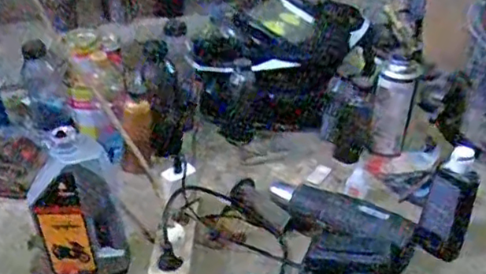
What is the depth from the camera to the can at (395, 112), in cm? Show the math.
Opposite edges: (404, 57), (379, 156)
True span parallel to the image plane ≈ 17.0 cm
Apparent span = √((404 − 379)² + (156 − 57)²) = 102 px
Focal length ≈ 590 px
Distance from the camera = focal length × true span / apparent span = 590 × 17.0 / 102 = 98.3 cm
